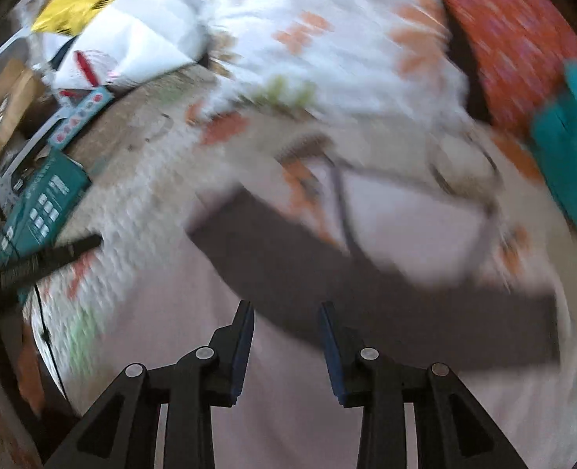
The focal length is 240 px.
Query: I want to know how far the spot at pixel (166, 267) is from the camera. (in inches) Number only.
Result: 9.4
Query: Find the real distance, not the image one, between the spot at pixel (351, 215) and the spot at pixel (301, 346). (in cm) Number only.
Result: 12.3
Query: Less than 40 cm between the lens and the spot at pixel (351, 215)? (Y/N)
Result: Y
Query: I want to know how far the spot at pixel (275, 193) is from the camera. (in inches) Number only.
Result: 10.0
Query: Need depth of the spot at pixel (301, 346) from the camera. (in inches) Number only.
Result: 6.1
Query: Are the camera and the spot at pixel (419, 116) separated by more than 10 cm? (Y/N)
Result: Y
